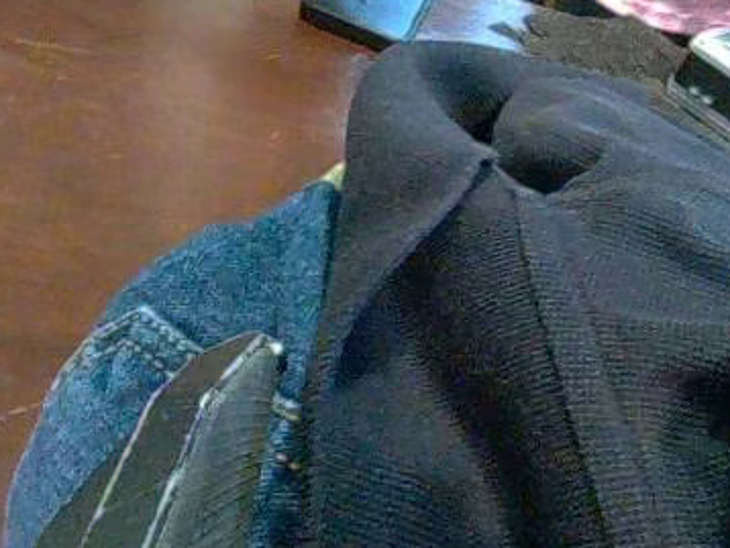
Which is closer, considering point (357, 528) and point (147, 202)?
point (357, 528)

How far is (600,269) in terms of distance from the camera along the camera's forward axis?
0.420 ft

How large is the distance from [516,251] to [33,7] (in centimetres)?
41.0

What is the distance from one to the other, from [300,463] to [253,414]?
0.044 ft

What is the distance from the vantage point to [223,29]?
493 millimetres

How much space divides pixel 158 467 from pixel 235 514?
1.5cm

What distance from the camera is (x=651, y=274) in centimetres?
12.9

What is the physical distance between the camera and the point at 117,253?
34.6 cm

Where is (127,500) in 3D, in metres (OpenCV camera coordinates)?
(-0.021, 0.020, 0.079)

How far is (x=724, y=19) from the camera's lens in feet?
2.58

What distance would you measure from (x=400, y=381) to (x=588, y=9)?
0.80 m

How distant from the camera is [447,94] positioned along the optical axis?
0.20 metres

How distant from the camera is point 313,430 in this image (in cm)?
11.0

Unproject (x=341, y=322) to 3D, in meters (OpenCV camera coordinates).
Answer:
(-0.003, 0.007, 0.120)

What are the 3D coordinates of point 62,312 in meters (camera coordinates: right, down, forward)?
(-0.108, 0.014, 0.318)

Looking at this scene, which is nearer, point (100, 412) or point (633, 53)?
point (100, 412)

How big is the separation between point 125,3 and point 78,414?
394 mm

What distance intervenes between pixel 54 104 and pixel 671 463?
1.199 ft

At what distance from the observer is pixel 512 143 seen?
17.4 cm

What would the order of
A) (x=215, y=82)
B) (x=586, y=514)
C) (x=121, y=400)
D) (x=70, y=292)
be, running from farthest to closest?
(x=215, y=82), (x=70, y=292), (x=121, y=400), (x=586, y=514)

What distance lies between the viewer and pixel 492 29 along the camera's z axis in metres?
0.60

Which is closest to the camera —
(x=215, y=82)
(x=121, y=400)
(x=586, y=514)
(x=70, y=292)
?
(x=586, y=514)

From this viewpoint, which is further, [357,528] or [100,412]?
[100,412]
